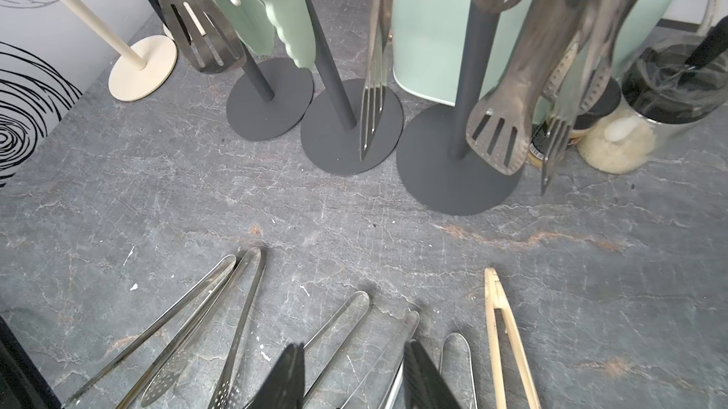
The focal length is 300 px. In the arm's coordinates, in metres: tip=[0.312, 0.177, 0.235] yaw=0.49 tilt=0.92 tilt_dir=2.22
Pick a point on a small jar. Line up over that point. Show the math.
Small jar: at (614, 93)
Spot straight below the gripper: (400, 345)
Error right in the picture ≈ 0.184 m
Error up in the picture ≈ 0.168 m
Picture right, in the arm's axes = (cos(yaw), sin(yaw)) = (cos(0.49), sin(0.49)) = (0.882, 0.471)
Picture up, in the arm's axes = (-sin(yaw), cos(yaw)) = (-0.471, 0.882)
Move = error right × picture right + error up × picture up = 0.184 × (0.882, 0.471) + 0.168 × (-0.471, 0.882) = (0.083, 0.235) m
New position = tip + move = (0.312, 0.177) + (0.083, 0.235) = (0.395, 0.412) m
Distance to move = √(0.083² + 0.235²) = 0.249 m
Lined up before the move (within 0.02 m)? 0.249 ≥ 0.02, so no
